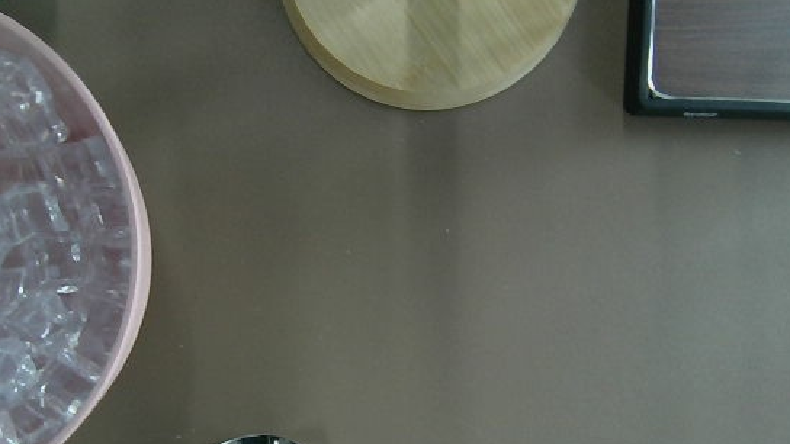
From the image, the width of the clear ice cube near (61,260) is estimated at 22 mm.
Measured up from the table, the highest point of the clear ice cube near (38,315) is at 59 mm.
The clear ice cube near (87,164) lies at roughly 290 mm from the camera.
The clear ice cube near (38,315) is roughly 23 mm across.
